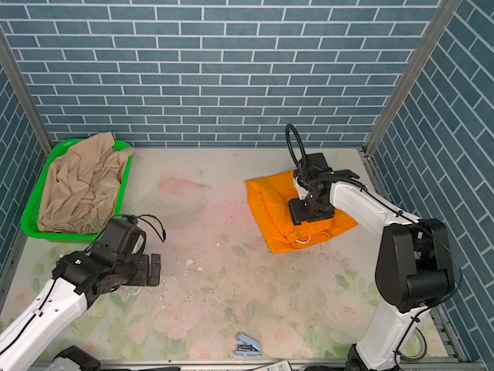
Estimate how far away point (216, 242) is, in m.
1.00
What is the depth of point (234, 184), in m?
1.15
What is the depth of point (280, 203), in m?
1.03
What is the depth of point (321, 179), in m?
0.70
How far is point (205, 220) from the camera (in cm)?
105.8
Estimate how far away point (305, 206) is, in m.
0.85
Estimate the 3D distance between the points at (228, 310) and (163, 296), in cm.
17.5
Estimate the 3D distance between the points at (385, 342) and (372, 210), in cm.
23.5
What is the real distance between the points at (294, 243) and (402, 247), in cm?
45.5
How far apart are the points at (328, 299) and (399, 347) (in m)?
0.29
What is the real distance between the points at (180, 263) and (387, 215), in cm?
56.8
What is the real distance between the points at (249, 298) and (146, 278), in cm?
32.6
